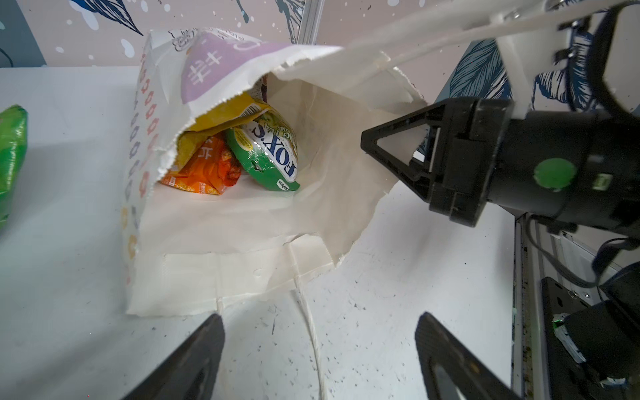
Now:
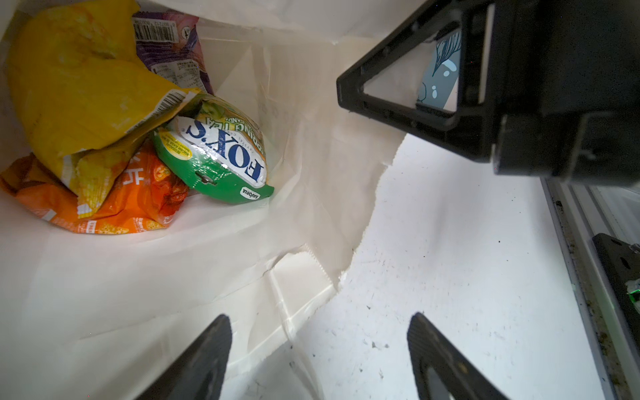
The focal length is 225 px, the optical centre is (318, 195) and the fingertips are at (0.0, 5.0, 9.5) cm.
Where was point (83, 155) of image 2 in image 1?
[186, 133]
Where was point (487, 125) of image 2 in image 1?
[431, 183]
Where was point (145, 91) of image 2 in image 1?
[236, 102]
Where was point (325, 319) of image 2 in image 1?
[325, 281]
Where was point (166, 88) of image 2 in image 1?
[249, 102]
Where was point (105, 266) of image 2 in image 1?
[177, 210]
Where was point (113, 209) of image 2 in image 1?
[187, 173]
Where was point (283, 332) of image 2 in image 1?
[294, 283]
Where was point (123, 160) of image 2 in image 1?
[203, 140]
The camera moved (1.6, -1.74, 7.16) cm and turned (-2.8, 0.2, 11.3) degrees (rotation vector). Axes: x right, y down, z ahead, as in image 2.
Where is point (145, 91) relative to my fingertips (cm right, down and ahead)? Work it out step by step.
Same point in image 1: (236, 102)
Lens distortion: small
With the camera's turn undone = (236, 102) rotated by (2.8, -0.2, -11.3) degrees = (215, 107)
Parallax in x = 215 - 145 = 70 px
Pixels from centre = 215 - 318 = -103 px
Depth = (focal length * move right - pixels from centre * move ahead) / parallax = (225 * 1.6 - (-103) * 7.16) / 70 = (360 - (-737.48)) / 70 = 1097.48 / 70 = 15.7 cm
Right of the camera ~ -12.1 cm
Down from the camera ~ -6.8 cm
Offset = (right, down, depth) - fingertips = (-12.1, -6.8, 15.7) - (0.0, 5.0, 9.5) = (-12.1, -11.8, 6.2) cm
If I closed now, would that point be between the fingertips? no
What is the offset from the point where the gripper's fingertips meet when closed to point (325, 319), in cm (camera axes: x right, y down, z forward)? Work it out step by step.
Same point in image 1: (325, 281)
Lens distortion: small
With the camera's turn undone = (325, 281) rotated by (2.8, -0.2, -11.3) degrees = (339, 266)
Parallax in y = 266 - 319 = -53 px
Pixels from centre = 266 - 195 = 71 px
Depth = (focal length * move down - pixels from centre * move ahead) / parallax = (225 * (-1.74) - 71 * 7.16) / (-53) = (-391.5 - 508.36) / (-53) = -899.86 / (-53) = 17.0 cm
Right of the camera ~ 0.6 cm
Down from the camera ~ 8.7 cm
Offset = (right, down, depth) - fingertips = (0.6, 8.7, 17.0) - (0.0, 5.0, 9.5) = (0.6, 3.7, 7.5) cm
If I closed now, would that point be between the fingertips? no
